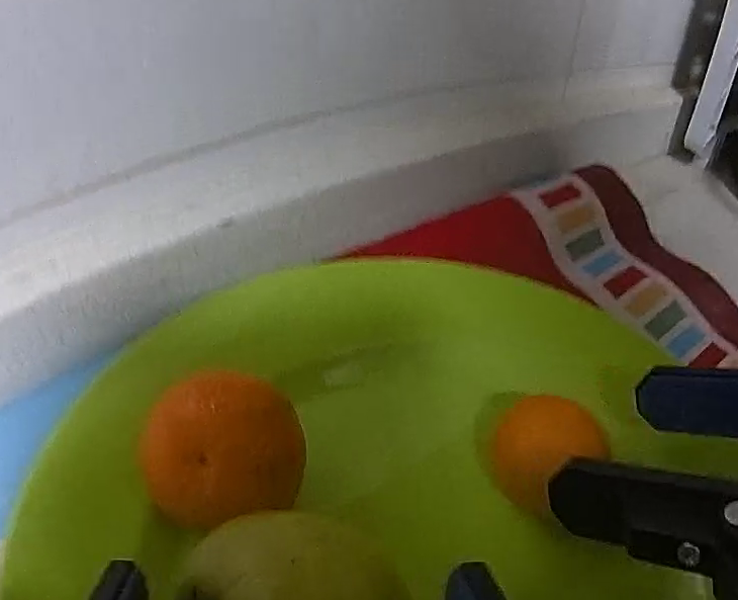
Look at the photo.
> what is distance of pixel (215, 69) to the camera
In mm, please. A rough figure will do.
178 millimeters
> what is distance of pixel (95, 269) to the camera
In mm, please. A rough figure will do.
172 millimeters
> what is distance of pixel (4, 458) to the camera
In mm, please. A rough figure will do.
155 millimeters
> what is distance of pixel (436, 586) to the camera
In mm, please. A rough figure will do.
147 millimeters
> what is distance of pixel (473, 228) to the camera
In mm, please. A rough figure will do.
248 millimeters
